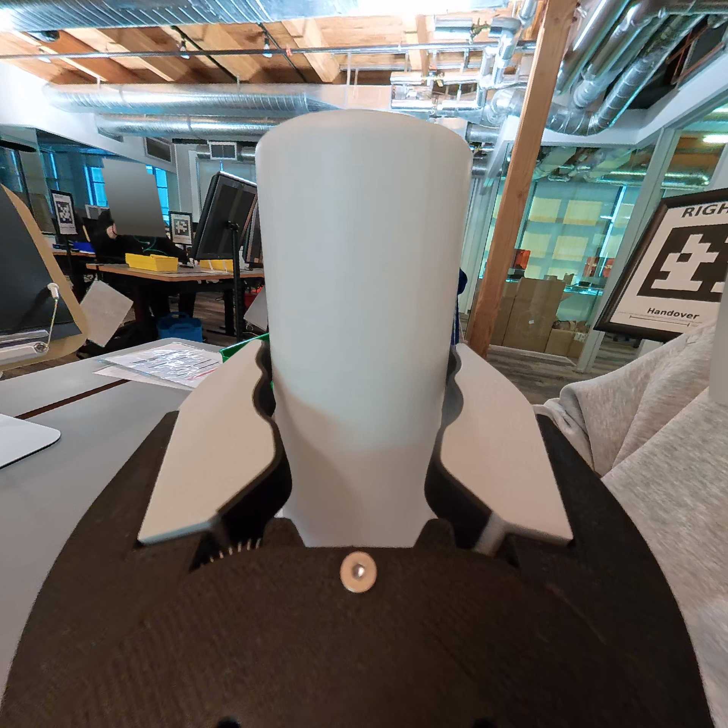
**Question:** What's the camera's distance to the point at (588, 454)? Reply in plain English.
**Answer:** The distance from the camera to the point at (588, 454) is 0.338 m.

**Question:** I'm trying to tell which is farther from the camera, the point at (565, 300) or the point at (405, 509). Reply in plain English.
**Answer:** Measured from the camera, the farther of the point at (565, 300) and the point at (405, 509) is the point at (565, 300).

**Question:** What's the z-distance of the point at (400, 622) from the camera? Reply in plain English.
**Answer:** The picture puts the point at (400, 622) at a depth of 0.045 m.

**Question:** Please report the distance between the lens and the point at (663, 529). Reply in plain English.
**Answer:** From the lens, the point at (663, 529) is about 0.220 m away.

**Question:** What distance is there between the point at (355, 165) and the point at (405, 509)? Reply in plain English.
**Answer:** In the real scene, the point at (355, 165) and the point at (405, 509) are separated by 0.122 m, point to point.

**Question:** Depth estimate for the point at (550, 71), please. Reply in plain English.
**Answer:** The range from the camera to the point at (550, 71) is 2.208 m.

